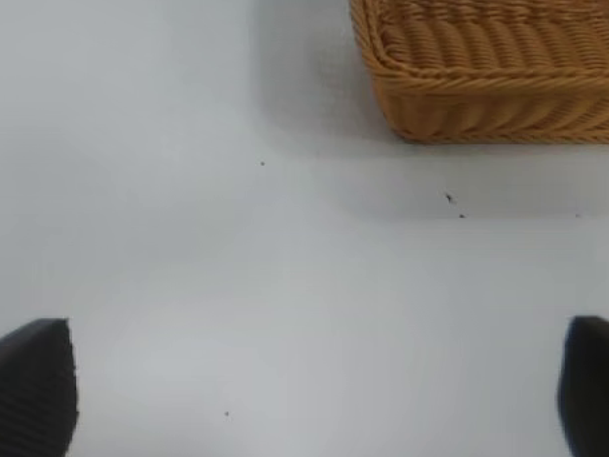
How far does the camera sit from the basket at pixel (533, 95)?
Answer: 0.365 m
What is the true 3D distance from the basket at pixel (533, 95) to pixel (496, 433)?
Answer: 0.176 m
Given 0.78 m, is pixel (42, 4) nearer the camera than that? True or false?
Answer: true
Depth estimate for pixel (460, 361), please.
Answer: 0.345 m
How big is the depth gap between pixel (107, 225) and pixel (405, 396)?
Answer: 0.054 m
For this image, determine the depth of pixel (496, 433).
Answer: 0.325 m
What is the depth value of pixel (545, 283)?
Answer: 0.374 m
